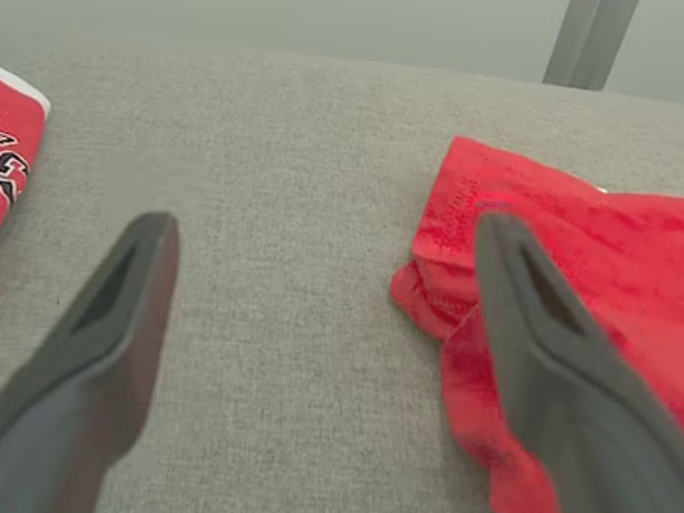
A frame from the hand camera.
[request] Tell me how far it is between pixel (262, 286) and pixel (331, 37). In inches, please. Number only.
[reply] 21.8
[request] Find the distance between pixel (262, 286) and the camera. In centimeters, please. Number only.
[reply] 29.2
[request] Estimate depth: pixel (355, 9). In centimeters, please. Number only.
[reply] 77.1
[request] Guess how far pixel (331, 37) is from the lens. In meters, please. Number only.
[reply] 0.787
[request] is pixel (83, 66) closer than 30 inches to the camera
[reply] Yes.
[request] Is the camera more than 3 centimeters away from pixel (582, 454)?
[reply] Yes.
